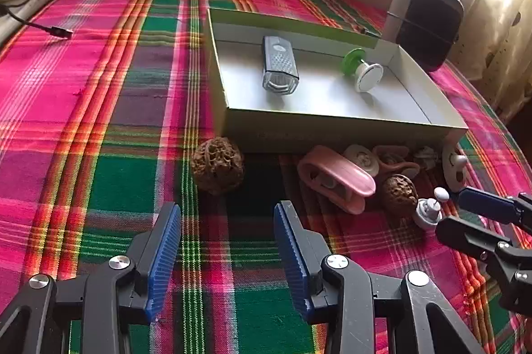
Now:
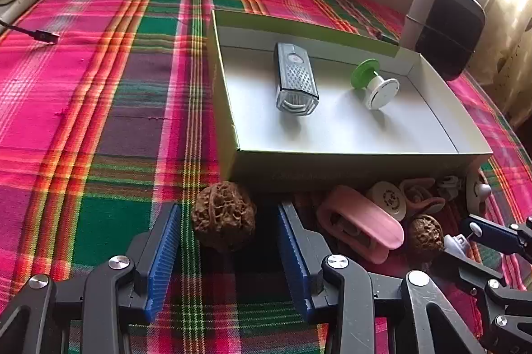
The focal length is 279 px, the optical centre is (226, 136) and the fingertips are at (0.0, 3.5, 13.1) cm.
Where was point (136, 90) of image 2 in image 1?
[143, 75]
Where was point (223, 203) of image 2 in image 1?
[216, 150]
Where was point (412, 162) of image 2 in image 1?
[384, 129]
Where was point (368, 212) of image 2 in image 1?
[342, 166]
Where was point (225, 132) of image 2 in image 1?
[218, 101]
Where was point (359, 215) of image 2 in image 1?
[335, 168]
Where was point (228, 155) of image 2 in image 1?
[220, 115]
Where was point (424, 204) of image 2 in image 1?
[398, 166]
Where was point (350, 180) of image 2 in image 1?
[327, 142]
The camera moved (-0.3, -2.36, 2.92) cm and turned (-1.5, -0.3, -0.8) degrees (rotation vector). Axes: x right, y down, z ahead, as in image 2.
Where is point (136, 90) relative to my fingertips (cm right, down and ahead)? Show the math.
In image 1: (143, 75)
Lens distortion: small
Corrected for the turn = (143, 75) rotated by (1.5, 0.3, 0.8) degrees = (145, 66)
Disparity in y = 66 - 90 = -24 px
Pixels from centre = 66 - 136 = -70 px
Depth = (focal length * move down - pixels from centre * move ahead) / disparity = (279 * (-2.36) - (-70) * 2.92) / (-24) = (-658.44 - (-204.4)) / (-24) = -454.04 / (-24) = 18.9 cm
Right of the camera ~ -6.4 cm
Down from the camera ~ -3.3 cm
From the fingertips = (right, down, depth) - fingertips = (-6.4, -3.3, 18.9) - (0.0, 3.5, 13.1) = (-6.4, -6.8, 5.8) cm
If I closed now, would that point be between the fingertips? no
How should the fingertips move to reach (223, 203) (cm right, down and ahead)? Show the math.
In image 1: (216, 150)
Lens distortion: small
Corrected for the turn = (216, 150) rotated by (1.5, 0.3, 0.8) degrees = (217, 143)
Disparity in y = 143 - 203 = -60 px
Pixels from centre = 143 - 136 = 7 px
Depth = (focal length * move down - pixels from centre * move ahead) / disparity = (279 * (-2.36) - 7 * 2.92) / (-60) = (-658.44 - 20.44) / (-60) = -678.88 / (-60) = 11.3 cm
Right of the camera = (x - centre x) * depth / focal length = (223 - 226) * 11.3 / 279 = -0.1 cm
Down from the camera = (y - centre y) * depth / focal length = (203 - 136) * 11.3 / 279 = 2.7 cm
From the fingertips = (right, down, depth) - fingertips = (-0.1, 2.7, 11.3) - (0.0, 3.5, 13.1) = (-0.1, -0.8, -1.8) cm
If I closed now, would that point be between the fingertips? maybe
